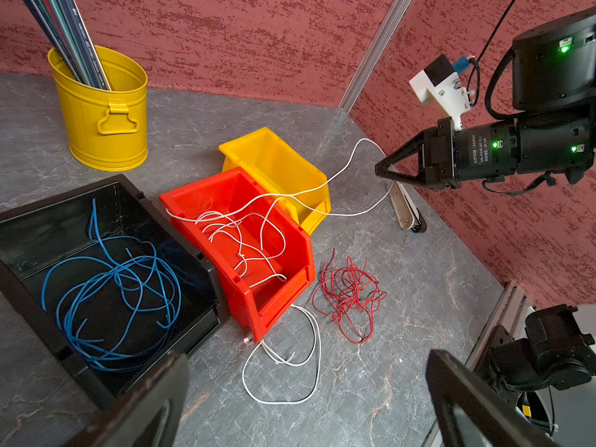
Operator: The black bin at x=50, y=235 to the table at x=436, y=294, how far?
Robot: 59 cm
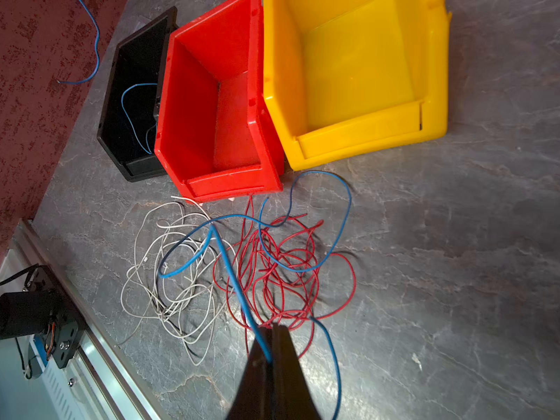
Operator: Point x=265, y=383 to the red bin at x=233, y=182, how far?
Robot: 19 cm
